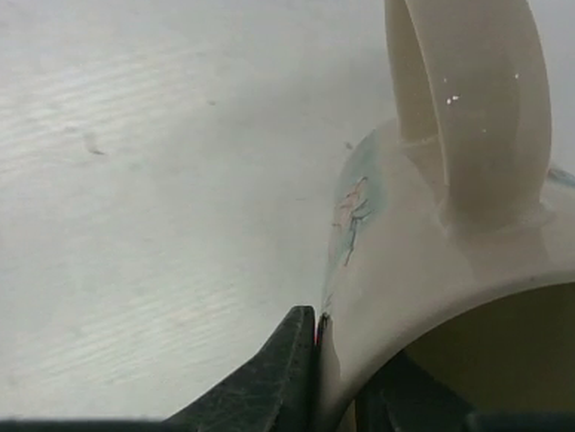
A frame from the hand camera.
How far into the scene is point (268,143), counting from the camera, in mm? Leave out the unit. 266
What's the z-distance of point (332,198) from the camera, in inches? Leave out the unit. 10.8
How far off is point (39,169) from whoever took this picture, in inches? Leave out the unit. 10.3
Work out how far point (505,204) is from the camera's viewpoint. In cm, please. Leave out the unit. 9.9
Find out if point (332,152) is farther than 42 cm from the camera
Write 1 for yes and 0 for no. 0
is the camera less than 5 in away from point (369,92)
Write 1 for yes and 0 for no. 0
